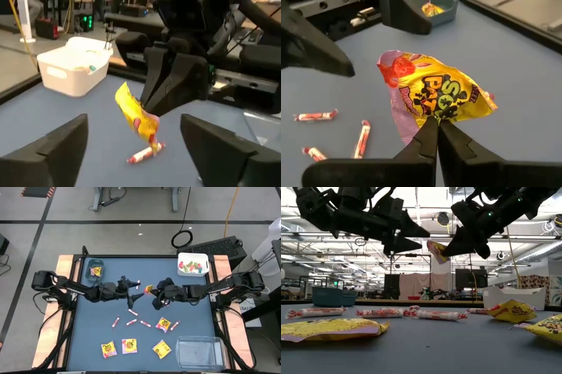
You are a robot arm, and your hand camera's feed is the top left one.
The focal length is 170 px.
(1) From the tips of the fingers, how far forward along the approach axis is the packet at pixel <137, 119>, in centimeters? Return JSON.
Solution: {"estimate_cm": 2.9}
